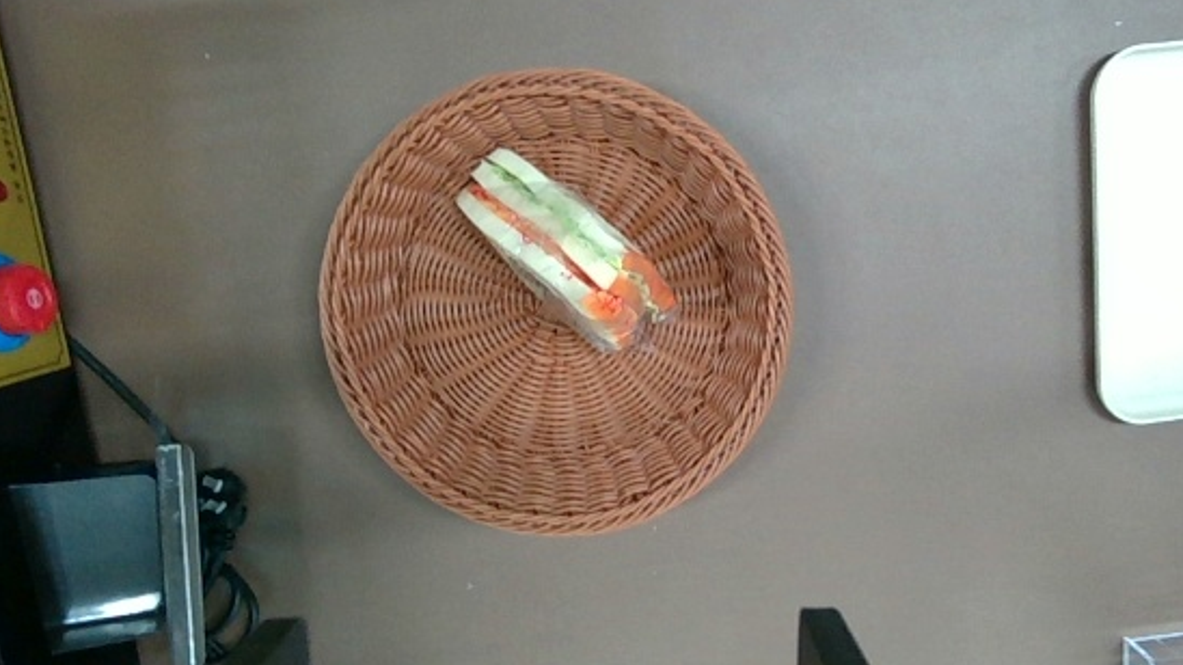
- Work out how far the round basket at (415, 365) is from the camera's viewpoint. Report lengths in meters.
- ~0.563 meters
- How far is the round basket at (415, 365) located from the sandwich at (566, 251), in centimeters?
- ~16.8 centimeters
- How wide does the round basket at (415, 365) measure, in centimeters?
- ~29.3 centimeters
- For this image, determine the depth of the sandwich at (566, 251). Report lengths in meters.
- ~0.461 meters
